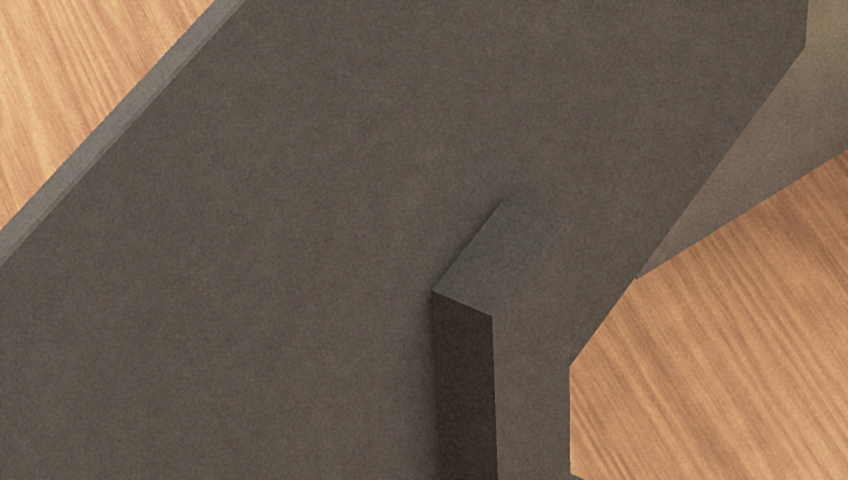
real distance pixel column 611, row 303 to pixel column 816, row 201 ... 0.8 ft.
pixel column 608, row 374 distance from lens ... 4.6 ft.
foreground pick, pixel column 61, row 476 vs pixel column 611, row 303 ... Pixel column 61, row 476.
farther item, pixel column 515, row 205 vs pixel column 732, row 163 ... Pixel column 732, row 163.
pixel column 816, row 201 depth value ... 4.9 ft.
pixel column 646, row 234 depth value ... 4.2 ft.
